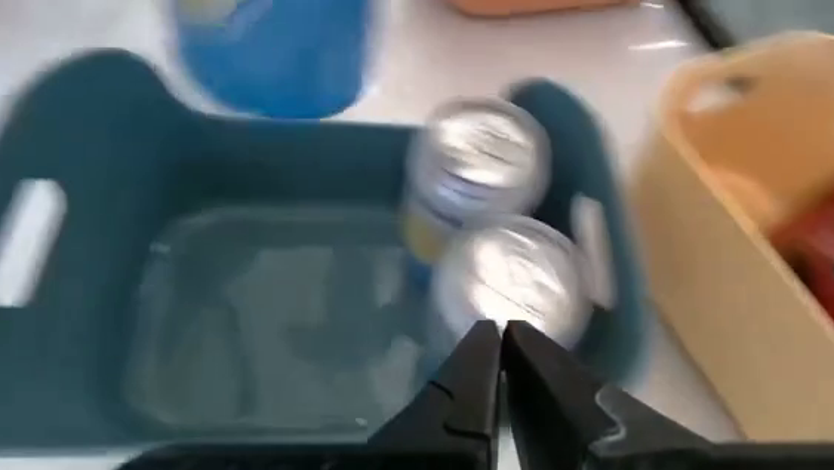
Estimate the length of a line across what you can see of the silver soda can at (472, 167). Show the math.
Actual size ≈ 8.7 cm
Opposite edges: (403, 213), (539, 124)
Size in pixels = √((539 − 403)² + (213 − 124)²) = 163 px
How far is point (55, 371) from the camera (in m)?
0.22
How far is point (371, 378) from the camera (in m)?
0.29
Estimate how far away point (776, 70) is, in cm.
32.3
